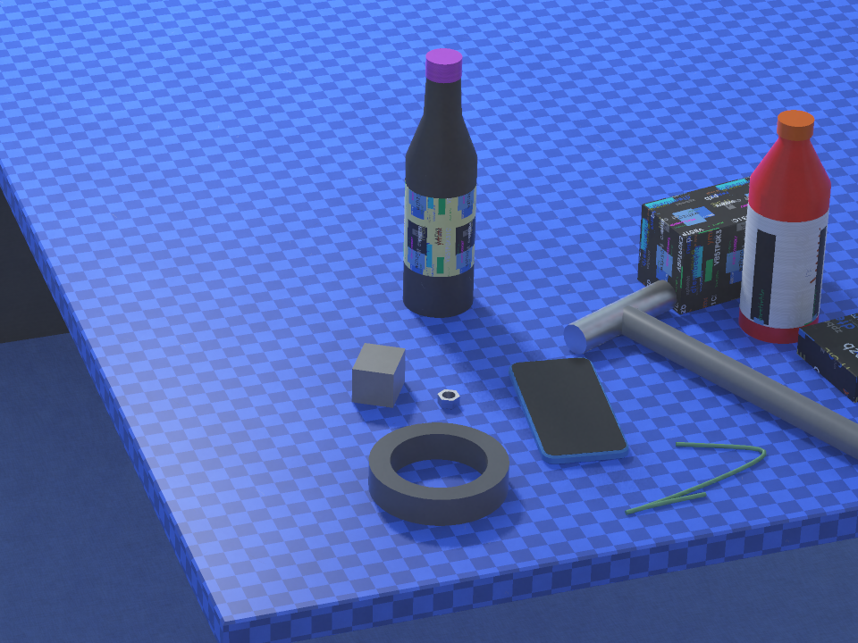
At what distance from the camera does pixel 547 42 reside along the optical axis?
3.23m

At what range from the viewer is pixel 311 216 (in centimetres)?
291.5

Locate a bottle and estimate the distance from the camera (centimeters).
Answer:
[785,236], 269.0 centimeters

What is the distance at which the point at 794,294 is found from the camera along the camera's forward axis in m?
2.72

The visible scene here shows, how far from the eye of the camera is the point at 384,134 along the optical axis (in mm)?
3053

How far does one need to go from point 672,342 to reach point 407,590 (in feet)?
1.28

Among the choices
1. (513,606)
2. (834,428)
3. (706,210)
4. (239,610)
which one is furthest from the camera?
(513,606)

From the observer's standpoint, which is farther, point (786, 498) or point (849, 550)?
point (849, 550)

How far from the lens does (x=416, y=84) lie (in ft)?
10.31

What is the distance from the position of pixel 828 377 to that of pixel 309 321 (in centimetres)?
43.7

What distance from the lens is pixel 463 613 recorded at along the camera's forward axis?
391.0cm

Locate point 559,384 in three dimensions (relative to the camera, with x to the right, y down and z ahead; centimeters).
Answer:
(10.7, 5.1, 266.5)

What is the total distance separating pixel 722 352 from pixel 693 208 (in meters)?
0.14

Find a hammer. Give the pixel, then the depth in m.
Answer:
[706, 363], 2.675 m

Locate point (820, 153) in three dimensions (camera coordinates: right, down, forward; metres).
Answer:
(0.363, -0.156, 3.039)

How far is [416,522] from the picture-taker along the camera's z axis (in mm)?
2504

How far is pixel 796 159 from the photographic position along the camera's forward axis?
267.2cm

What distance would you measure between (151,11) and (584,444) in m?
0.89

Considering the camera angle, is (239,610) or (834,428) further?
(834,428)
